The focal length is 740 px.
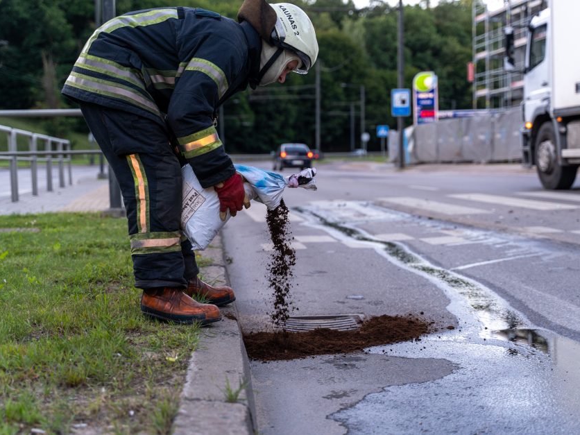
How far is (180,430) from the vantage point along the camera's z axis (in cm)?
211

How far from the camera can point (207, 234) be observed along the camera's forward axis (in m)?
3.51

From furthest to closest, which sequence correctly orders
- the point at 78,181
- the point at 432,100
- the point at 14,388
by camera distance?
1. the point at 432,100
2. the point at 78,181
3. the point at 14,388

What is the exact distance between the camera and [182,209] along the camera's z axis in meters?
3.52

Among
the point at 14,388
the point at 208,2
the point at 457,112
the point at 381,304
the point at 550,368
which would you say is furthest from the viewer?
the point at 208,2

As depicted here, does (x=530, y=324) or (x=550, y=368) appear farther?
(x=530, y=324)

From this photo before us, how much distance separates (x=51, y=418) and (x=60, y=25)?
222ft

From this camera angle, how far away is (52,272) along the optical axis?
15.9ft

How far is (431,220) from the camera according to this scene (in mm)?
9388

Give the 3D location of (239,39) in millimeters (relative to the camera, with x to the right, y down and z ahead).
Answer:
(-235, -818, 3402)

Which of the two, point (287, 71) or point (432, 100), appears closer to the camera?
point (287, 71)

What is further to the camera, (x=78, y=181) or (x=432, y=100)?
(x=432, y=100)

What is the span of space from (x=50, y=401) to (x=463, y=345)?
2.06 m

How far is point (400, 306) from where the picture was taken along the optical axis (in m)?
4.56

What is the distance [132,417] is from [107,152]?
170 cm

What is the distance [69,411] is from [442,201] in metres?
9.99

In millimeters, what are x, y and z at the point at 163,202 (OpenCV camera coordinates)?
(-583, -67, 3412)

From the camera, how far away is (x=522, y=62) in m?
14.8

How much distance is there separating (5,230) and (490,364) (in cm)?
587

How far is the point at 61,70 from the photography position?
209 feet

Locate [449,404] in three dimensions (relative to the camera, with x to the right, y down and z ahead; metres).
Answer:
(0.61, 0.71, 2.79)

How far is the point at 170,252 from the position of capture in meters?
3.44

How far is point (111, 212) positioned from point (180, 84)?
6.42 m
